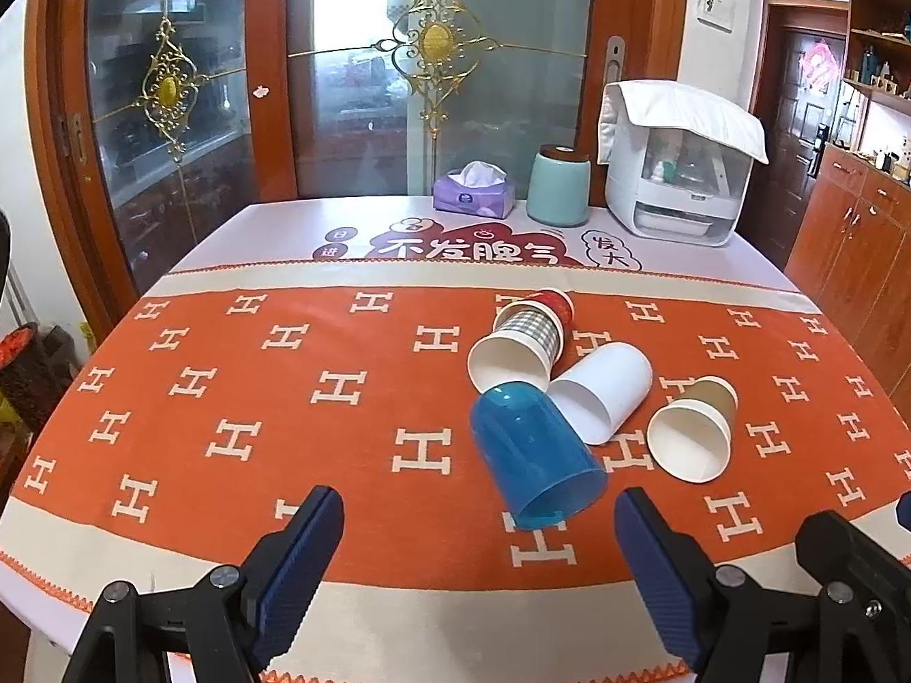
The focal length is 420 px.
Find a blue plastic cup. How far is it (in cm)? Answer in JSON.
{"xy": [534, 454], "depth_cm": 26.5}
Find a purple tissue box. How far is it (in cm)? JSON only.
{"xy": [474, 191], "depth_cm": 69.0}
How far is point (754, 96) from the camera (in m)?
2.203
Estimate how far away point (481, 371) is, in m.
0.369
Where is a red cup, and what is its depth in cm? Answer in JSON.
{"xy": [558, 304], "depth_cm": 40.2}
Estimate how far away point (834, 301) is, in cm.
154.1
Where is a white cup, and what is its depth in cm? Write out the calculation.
Position in the image: (602, 389)
Endpoints: (583, 358), (628, 417)
Size in pixels = √((628 - 583)² + (417 - 358)²) = 74 px
True size ≈ 6.1 cm
Distance = focal length · true size / size in pixels = 420 · 6.1 / 74 = 34.6 cm
